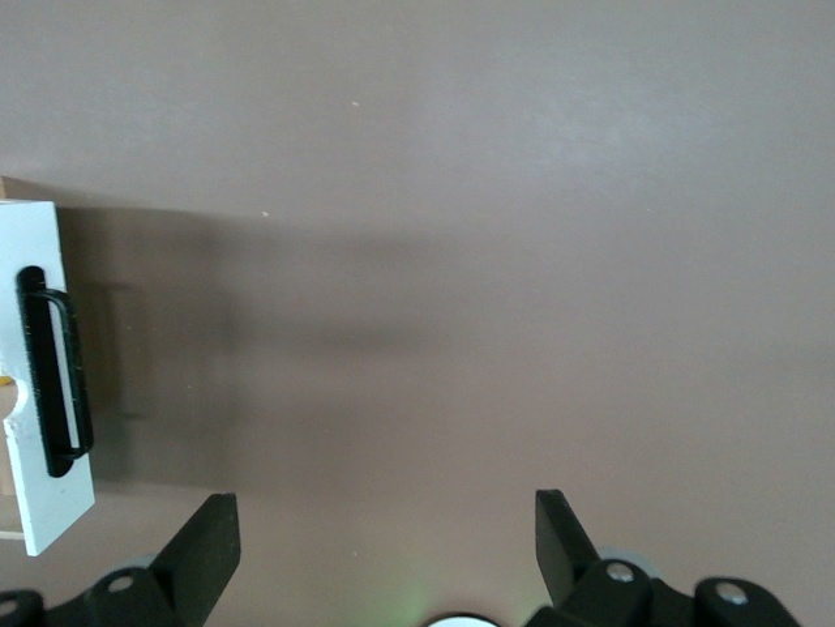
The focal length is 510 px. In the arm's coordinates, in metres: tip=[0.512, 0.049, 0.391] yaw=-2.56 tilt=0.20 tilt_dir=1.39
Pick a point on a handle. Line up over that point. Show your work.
Handle: pixel (35, 297)
Going straight down, the gripper lands at: (457, 277)
Gap right in the picture: about -0.361 m
Gap up in the picture: about 0.006 m (measured parallel to the ground, though from here the point appears below the landing spot)
Picture right, in the arm's axes = (cos(yaw), sin(yaw)) = (cos(-2.56), sin(-2.56)) = (-0.836, -0.549)
Picture up, in the arm's axes = (-sin(yaw), cos(yaw)) = (0.549, -0.836)
Move = gap right * picture right + gap up * picture up = -0.361 * (-0.836, -0.549) + 0.006 * (0.549, -0.836) = (0.305, 0.193) m
New position = tip + move = (0.512, 0.049) + (0.305, 0.193) = (0.817, 0.242) m
Distance to move = sqrt(0.305^2 + 0.193^2) = 0.361 m
Already lined up (within 0.02 m)? 0.361 >= 0.02, so no
